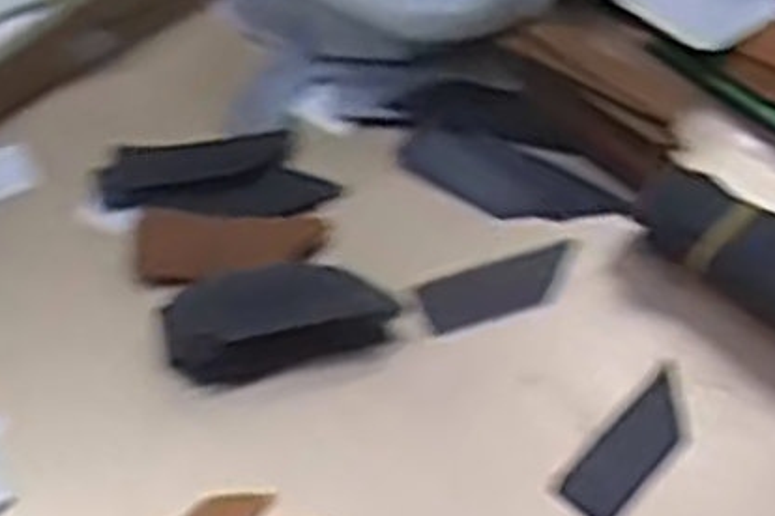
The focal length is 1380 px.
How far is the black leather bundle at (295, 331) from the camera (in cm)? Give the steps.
Endpoints: (168, 361), (399, 303)
Real size ≈ 8.3 cm
Size in pixels = √((399 - 168)² + (361 - 303)²) = 238 px
Distance from the camera = focal length · real size / size in pixels = 1380 · 8.3 / 238 = 48.1 cm
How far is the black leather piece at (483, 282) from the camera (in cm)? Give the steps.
Endpoints: (416, 299), (570, 250)
Real size ≈ 6.0 cm
Size in pixels = √((570 - 416)² + (299 - 250)²) = 162 px
Distance from the camera = focal length · real size / size in pixels = 1380 · 6.0 / 162 = 51.1 cm
